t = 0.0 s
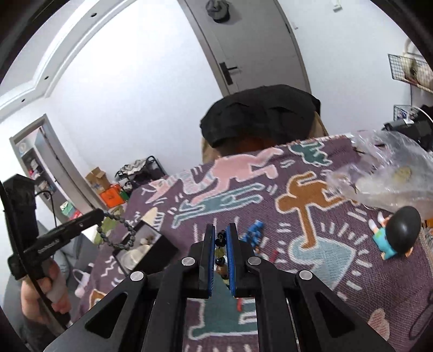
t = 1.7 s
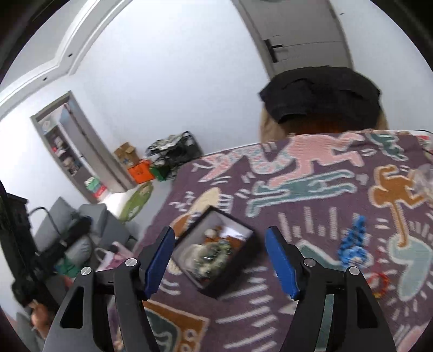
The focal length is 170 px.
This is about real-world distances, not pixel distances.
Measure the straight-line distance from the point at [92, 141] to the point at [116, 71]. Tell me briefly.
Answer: My estimate is 1.19 m.
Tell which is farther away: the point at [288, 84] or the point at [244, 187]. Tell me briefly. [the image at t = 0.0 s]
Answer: Farther: the point at [288, 84]
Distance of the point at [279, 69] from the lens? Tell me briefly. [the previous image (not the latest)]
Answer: 1.23 m or so.
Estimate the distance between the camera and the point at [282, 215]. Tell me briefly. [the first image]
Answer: It's roughly 0.30 m from the lens.
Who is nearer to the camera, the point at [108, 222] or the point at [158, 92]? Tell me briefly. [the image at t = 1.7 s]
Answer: the point at [108, 222]
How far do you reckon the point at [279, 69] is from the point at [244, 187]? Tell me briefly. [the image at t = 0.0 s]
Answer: About 1.47 m, straight-line.
